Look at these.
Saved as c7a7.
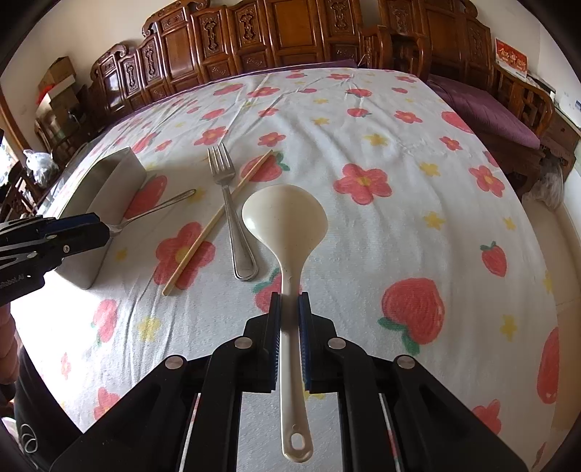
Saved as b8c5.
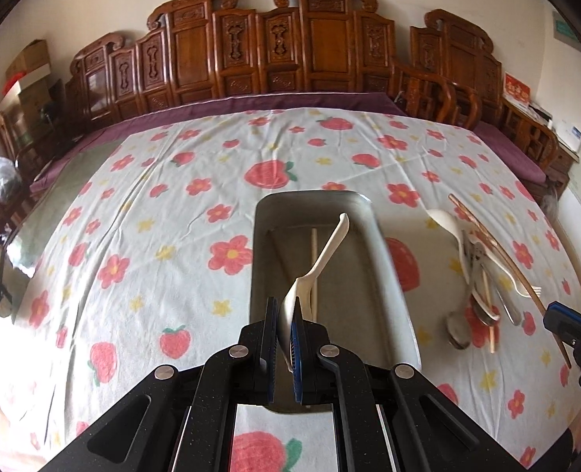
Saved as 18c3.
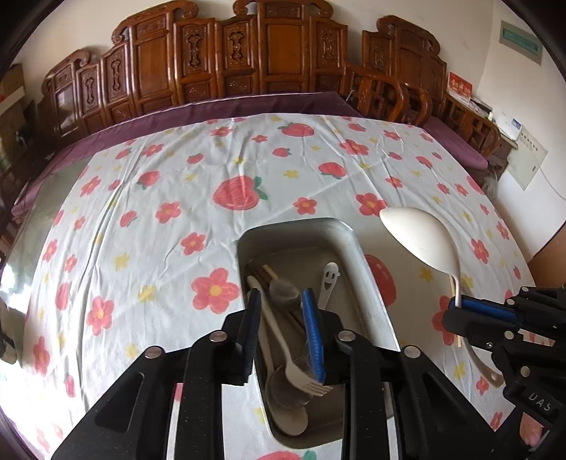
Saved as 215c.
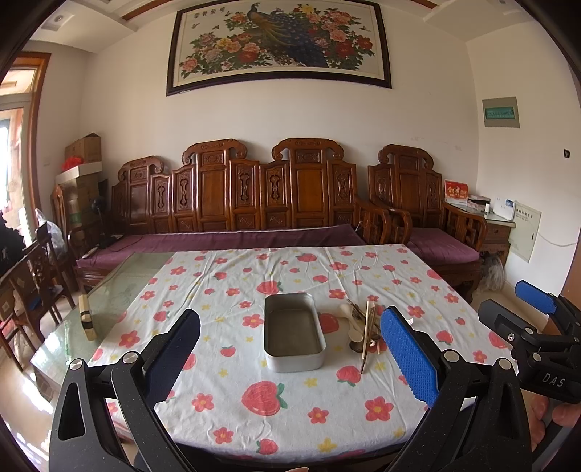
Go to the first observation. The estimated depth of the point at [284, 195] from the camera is five inches.
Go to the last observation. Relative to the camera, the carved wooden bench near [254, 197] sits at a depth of sixty-one inches.
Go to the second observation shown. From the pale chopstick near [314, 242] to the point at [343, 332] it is four inches.
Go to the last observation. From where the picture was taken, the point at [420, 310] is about twenty-two inches away.
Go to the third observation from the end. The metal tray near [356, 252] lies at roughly ten inches from the camera.
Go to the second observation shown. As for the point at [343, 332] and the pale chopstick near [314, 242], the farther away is the pale chopstick near [314, 242].
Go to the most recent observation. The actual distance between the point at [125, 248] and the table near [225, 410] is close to fifty-seven inches.
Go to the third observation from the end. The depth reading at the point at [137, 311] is nine inches.
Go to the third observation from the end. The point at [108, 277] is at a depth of ten inches.
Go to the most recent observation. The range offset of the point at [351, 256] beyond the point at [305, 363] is twenty inches.
